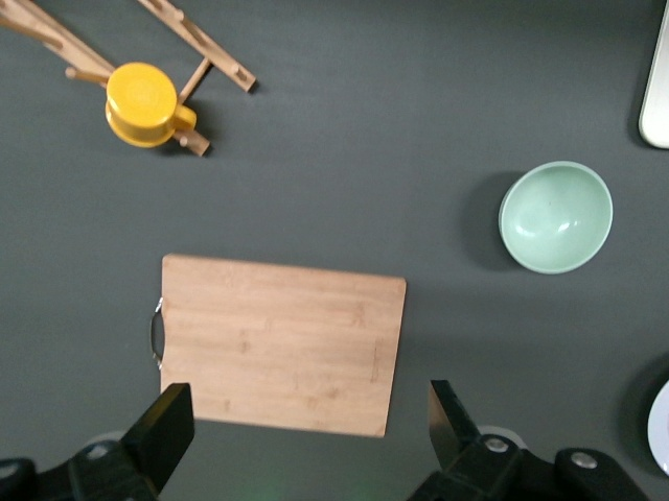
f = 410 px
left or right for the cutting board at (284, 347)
left

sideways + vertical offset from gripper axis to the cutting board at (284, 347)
6.5 centimeters to the left, 10.3 centimeters down

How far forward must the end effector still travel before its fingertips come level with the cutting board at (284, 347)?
39.8 centimeters

